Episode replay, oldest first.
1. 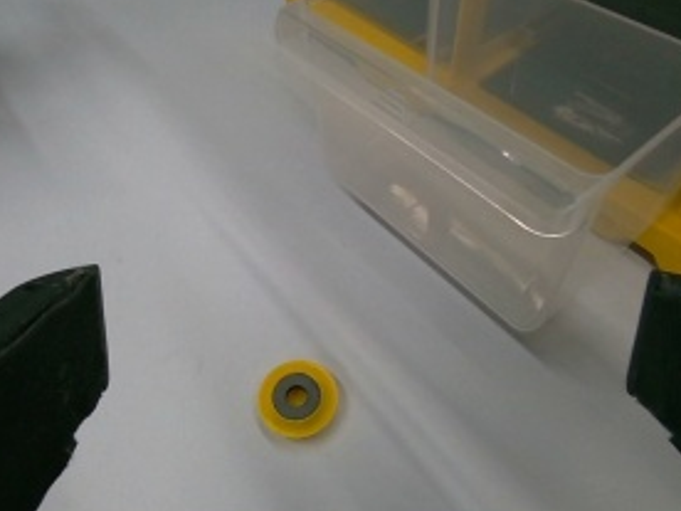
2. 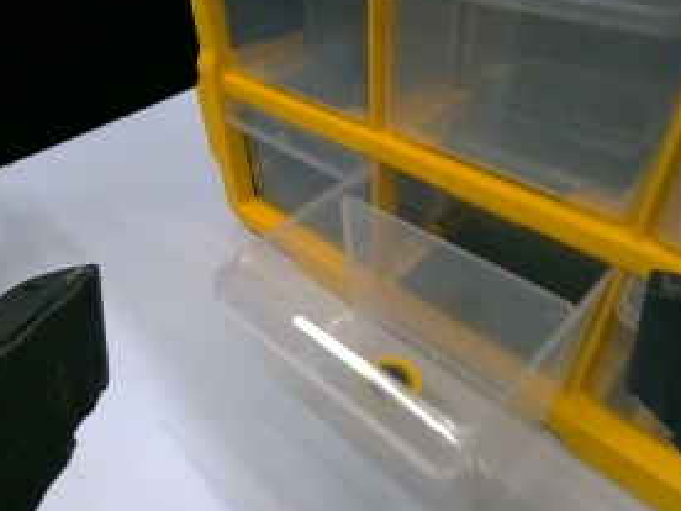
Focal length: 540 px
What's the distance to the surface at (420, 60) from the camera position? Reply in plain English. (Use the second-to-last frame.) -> Estimated at 9.5 inches.
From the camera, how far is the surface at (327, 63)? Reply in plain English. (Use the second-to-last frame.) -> Its depth is about 6.6 inches.
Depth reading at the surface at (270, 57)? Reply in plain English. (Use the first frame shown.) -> Estimated at 13.2 inches.
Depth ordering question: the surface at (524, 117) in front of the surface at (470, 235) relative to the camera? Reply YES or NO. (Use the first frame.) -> NO
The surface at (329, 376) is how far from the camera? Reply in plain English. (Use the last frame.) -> 7.3 inches or so.
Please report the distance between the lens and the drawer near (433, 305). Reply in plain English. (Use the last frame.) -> It's 10.0 inches away.
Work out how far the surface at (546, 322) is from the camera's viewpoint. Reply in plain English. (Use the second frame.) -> About 8.3 inches from the camera.
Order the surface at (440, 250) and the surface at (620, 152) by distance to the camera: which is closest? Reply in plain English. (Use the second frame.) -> Pretty sure it's the surface at (620, 152).
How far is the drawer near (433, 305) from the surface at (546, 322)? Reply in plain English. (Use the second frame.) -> 2.2 inches or so.
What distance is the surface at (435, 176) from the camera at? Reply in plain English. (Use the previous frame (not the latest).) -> The camera is 6.8 inches from the surface at (435, 176).
